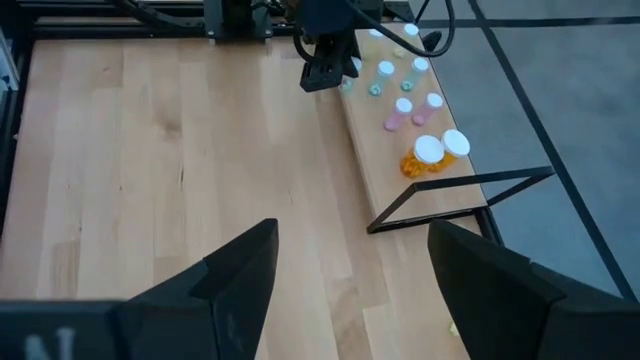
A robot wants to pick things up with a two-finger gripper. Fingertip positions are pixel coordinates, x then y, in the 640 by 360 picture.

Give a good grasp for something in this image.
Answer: [[368, 74], [393, 84]]

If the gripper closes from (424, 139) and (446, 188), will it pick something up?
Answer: No

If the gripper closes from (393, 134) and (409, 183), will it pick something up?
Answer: No

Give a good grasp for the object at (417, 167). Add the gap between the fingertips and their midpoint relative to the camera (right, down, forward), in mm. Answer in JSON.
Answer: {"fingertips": [[428, 130], [450, 178]], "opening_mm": 86, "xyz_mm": [186, -37, 504]}

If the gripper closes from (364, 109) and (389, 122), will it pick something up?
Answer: No

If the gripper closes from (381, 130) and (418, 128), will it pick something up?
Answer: No

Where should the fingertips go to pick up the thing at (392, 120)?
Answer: [[384, 110], [409, 123]]

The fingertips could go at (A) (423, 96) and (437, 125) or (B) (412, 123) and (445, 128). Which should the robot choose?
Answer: A

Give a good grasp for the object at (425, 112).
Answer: [[414, 103], [438, 118]]

